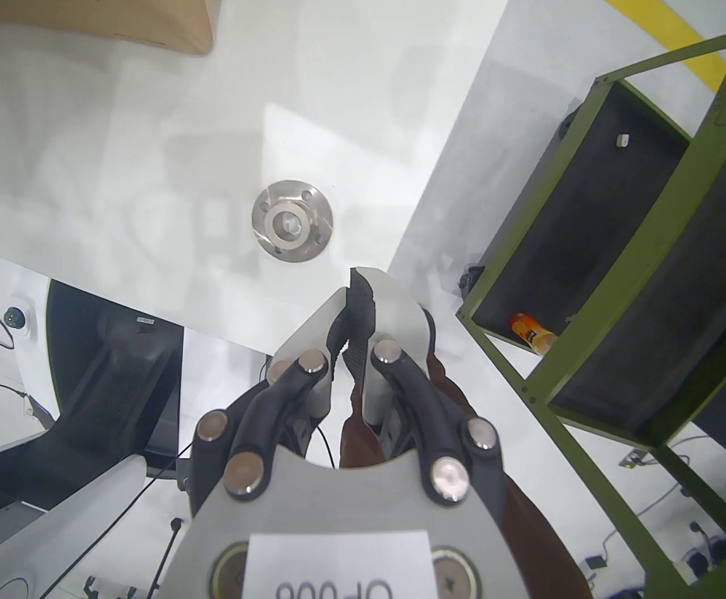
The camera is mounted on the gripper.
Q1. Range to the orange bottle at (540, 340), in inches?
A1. Around 26.1 inches

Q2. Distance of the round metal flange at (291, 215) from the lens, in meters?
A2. Around 0.178 meters

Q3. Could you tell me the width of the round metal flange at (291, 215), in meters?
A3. Around 0.055 meters

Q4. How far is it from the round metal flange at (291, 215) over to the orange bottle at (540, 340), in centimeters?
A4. Around 73.1 centimeters

